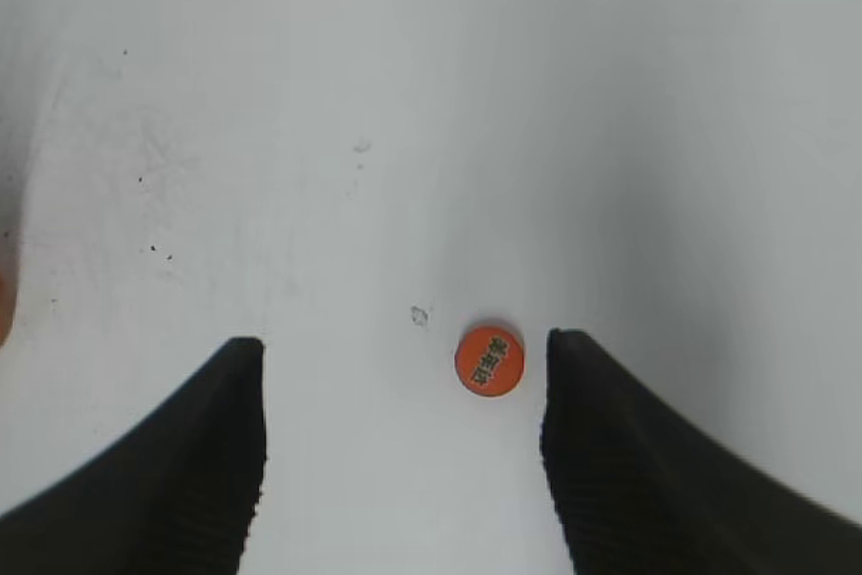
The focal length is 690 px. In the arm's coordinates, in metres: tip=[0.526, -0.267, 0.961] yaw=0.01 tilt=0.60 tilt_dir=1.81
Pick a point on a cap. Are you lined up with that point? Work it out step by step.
Cap: at (489, 359)
Going straight down, the gripper lands at: (462, 365)
Error right in the picture ≈ 0.011 m
Error up in the picture ≈ 0.003 m
Picture right, in the arm's axes = (cos(yaw), sin(yaw)) = (cos(0.01), sin(0.01)) = (1.000, 0.010)
Picture up, in the arm's axes = (-sin(yaw), cos(yaw)) = (-0.010, 1.000)
Move = error right * picture right + error up * picture up = 0.011 * (1.000, 0.010) + 0.003 * (-0.010, 1.000) = (0.011, 0.003) m
Goal = tip + move = (0.526, -0.267) + (0.011, 0.003) = (0.537, -0.264) m
Distance to move = sqrt(0.011^2 + 0.003^2) = 0.011 m
Lined up (within 0.02 m)? 0.011 < 0.02, so yes
